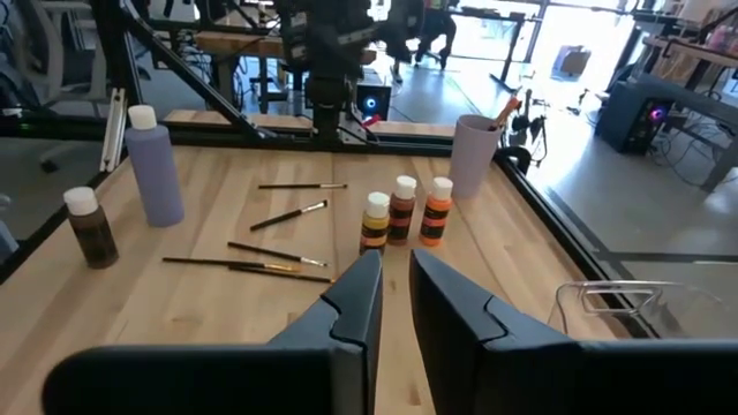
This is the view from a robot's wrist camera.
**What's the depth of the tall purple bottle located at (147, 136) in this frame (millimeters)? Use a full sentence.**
Relative to the camera, the tall purple bottle located at (147, 136) sits at a depth of 453 mm.

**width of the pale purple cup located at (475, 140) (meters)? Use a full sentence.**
Side to side, the width of the pale purple cup located at (475, 140) is about 0.065 m.

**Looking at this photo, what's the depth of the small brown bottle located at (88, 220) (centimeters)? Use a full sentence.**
Measured from the camera, the small brown bottle located at (88, 220) is 41.3 cm away.

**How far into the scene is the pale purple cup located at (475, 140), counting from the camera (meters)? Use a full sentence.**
The range from the camera to the pale purple cup located at (475, 140) is 0.606 m.

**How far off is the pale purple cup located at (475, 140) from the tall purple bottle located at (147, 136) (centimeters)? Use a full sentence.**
The direct distance between the tall purple bottle located at (147, 136) and the pale purple cup located at (475, 140) works out to 47.0 cm.

